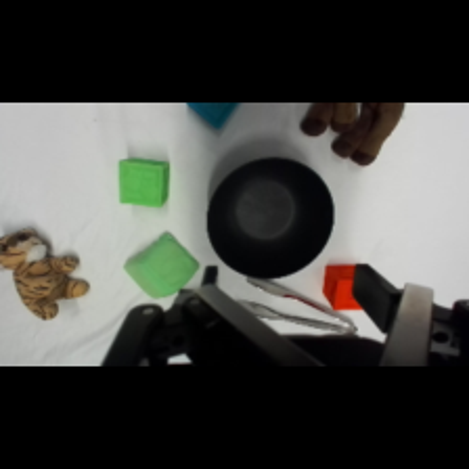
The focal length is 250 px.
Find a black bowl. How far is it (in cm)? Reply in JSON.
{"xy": [273, 216], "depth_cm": 40.7}
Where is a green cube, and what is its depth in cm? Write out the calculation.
Pixel: (164, 266)
Endpoints: (141, 288), (181, 248)
Span in the image = √((181 − 141)² + (288 − 248)²) = 57 px
Physical span ≈ 9.2 cm
Depth = focal length × physical span / span in the image = 250 × 9.2 / 57 = 40.4 cm
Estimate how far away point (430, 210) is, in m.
0.42
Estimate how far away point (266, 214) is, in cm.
40.6
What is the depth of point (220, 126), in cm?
35.6
